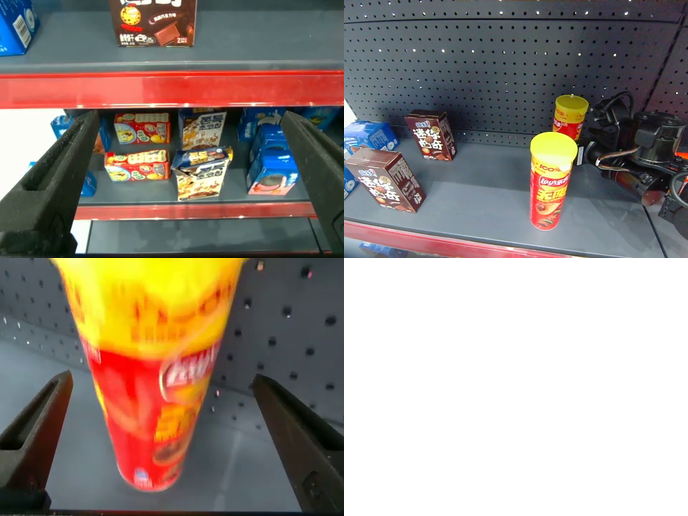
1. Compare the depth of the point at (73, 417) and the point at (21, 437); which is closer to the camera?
the point at (21, 437)
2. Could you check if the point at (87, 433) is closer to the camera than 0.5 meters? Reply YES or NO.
YES
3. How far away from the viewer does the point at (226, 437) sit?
roughly 0.273 meters
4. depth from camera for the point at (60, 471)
roughly 0.237 meters
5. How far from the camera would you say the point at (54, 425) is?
roughly 0.092 meters
